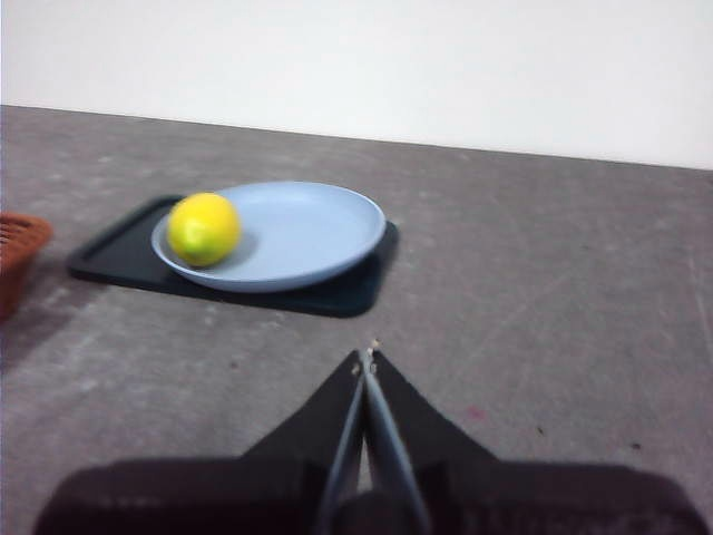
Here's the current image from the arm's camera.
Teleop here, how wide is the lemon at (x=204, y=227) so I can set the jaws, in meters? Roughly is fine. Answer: 0.06 m.
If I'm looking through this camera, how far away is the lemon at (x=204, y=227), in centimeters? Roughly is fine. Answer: 39 cm.
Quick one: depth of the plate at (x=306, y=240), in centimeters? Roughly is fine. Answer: 46 cm.
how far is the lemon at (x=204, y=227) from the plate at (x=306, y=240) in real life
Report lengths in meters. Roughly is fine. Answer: 0.10 m.
